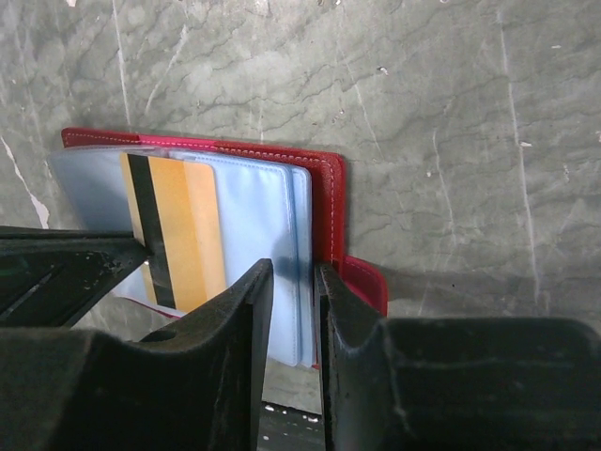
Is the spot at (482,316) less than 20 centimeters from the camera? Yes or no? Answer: yes
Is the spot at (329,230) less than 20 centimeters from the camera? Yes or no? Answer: yes
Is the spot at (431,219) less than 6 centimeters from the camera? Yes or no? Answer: no
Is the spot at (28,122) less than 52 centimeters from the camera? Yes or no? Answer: yes
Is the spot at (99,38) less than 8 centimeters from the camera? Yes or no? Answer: no
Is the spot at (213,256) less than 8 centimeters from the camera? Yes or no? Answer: no
